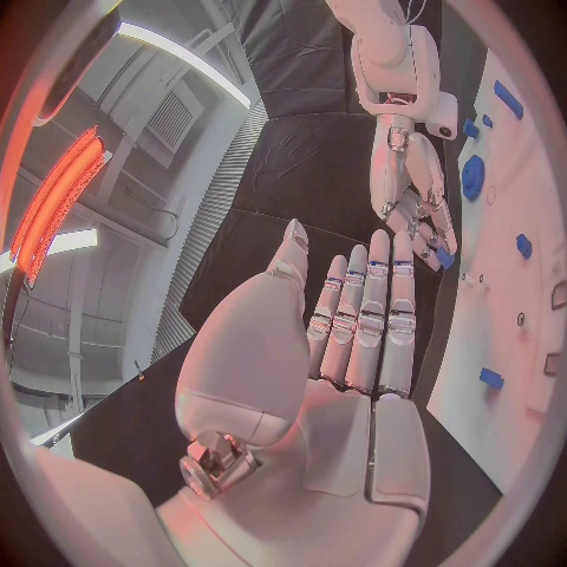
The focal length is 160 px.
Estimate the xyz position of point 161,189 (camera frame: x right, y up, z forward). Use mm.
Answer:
(-1475, 898, 1410)

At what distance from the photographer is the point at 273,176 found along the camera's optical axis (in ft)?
3.043

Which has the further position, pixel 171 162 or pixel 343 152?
pixel 171 162

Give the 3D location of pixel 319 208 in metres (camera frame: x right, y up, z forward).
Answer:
(0.168, 0.314, 0.775)

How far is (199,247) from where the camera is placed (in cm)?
116.0

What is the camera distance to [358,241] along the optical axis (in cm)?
66.9

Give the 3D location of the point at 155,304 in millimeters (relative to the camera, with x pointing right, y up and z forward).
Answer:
(-1316, -155, 1279)

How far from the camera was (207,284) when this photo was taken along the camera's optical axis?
3.018 feet

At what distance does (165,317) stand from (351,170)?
66.65 inches

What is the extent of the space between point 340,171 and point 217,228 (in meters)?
0.885

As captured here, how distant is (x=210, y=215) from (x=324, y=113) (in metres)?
1.068

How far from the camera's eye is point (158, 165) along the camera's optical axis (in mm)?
1293

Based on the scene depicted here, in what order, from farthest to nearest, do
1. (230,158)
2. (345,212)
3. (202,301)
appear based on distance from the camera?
(230,158)
(202,301)
(345,212)

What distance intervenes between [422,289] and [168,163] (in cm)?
237.7

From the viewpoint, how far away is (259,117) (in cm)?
118.1

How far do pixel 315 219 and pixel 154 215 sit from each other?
1887 mm

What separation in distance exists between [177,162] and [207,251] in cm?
123.9

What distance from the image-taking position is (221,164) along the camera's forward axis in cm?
126.2

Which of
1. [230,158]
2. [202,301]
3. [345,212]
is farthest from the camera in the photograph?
[230,158]

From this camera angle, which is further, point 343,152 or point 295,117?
point 295,117

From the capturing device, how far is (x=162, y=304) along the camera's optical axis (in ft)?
4.149

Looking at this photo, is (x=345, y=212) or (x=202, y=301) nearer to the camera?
(x=345, y=212)

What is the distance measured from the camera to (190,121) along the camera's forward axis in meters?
1.260
